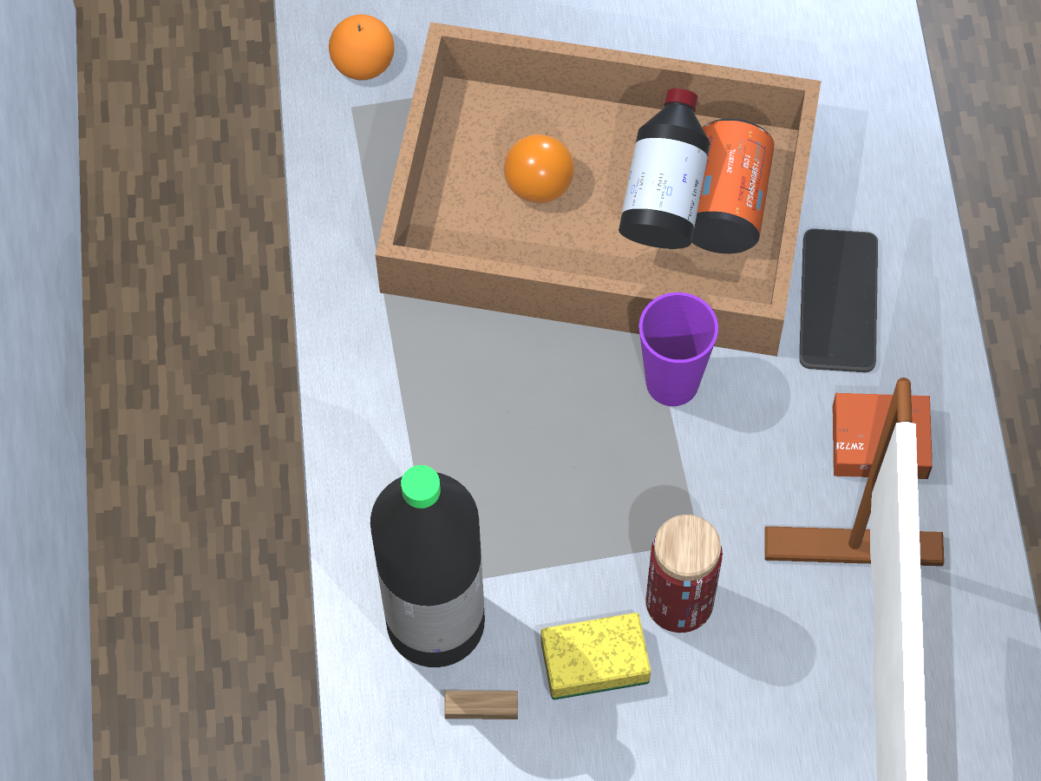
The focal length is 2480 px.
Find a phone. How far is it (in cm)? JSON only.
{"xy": [839, 300], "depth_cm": 233.4}
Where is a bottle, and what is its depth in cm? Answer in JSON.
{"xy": [666, 175], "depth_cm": 226.7}
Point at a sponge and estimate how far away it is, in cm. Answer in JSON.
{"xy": [595, 656], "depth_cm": 216.0}
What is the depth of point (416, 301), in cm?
234.6
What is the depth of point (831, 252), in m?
2.357
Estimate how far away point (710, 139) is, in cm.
234.1
